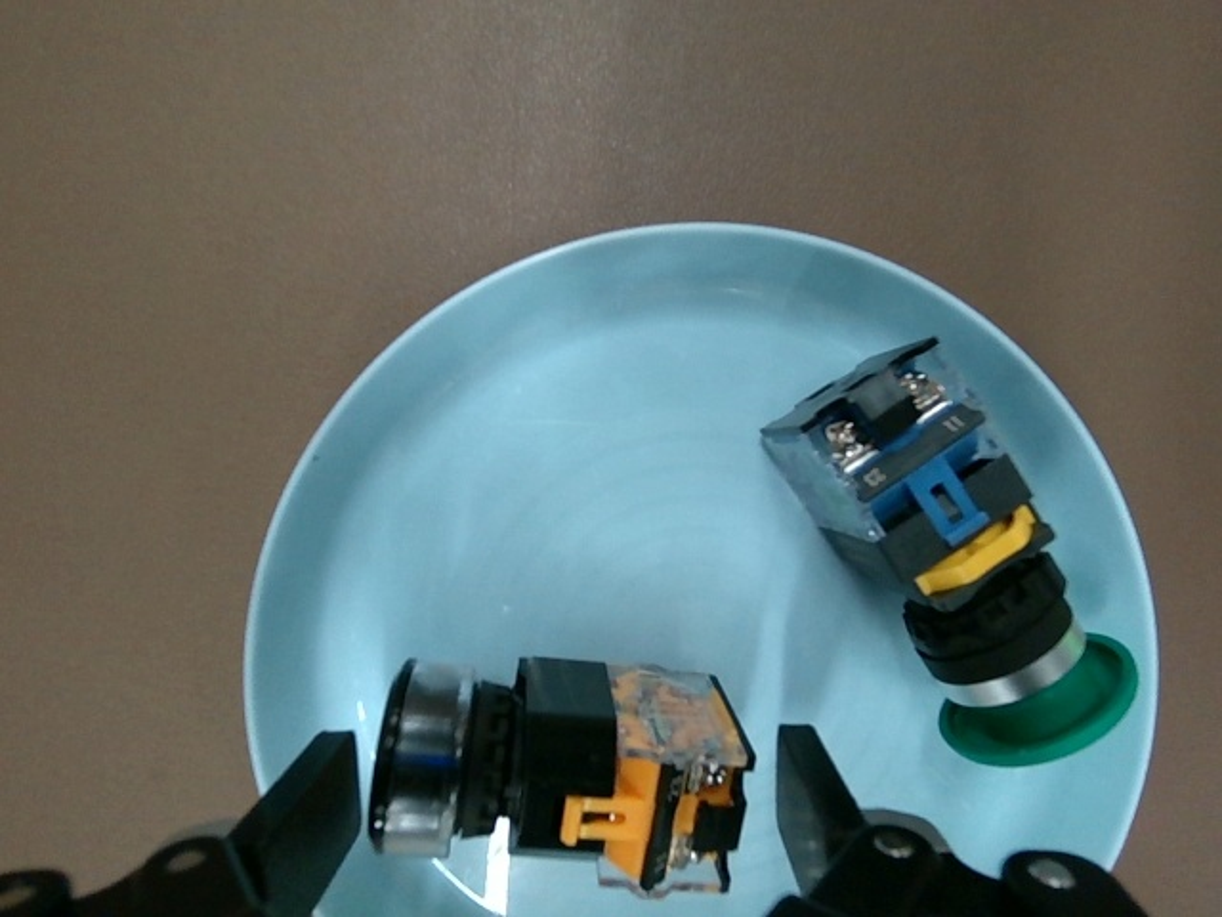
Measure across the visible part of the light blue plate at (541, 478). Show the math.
Real size ≈ 17.6 cm
Opposite edges: (258, 571), (1144, 571)
Size in the image = 1144 − 258 = 886 px
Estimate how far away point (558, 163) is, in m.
0.164
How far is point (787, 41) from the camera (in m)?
0.162
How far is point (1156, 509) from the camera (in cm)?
16.6
